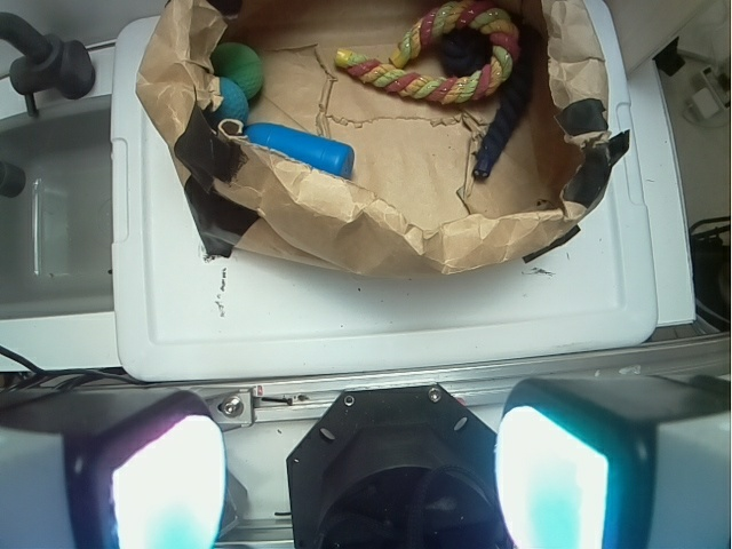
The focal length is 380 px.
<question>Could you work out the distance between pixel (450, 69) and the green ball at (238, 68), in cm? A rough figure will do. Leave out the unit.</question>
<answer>16</answer>
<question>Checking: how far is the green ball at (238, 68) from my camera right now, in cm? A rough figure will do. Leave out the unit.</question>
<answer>27</answer>
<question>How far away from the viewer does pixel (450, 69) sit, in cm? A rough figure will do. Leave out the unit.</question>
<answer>29</answer>
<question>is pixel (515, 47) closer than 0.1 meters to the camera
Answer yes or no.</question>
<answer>no</answer>
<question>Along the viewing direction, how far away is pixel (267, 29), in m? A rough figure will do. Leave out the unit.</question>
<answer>0.29</answer>
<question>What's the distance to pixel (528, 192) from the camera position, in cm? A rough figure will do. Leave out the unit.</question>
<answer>29</answer>
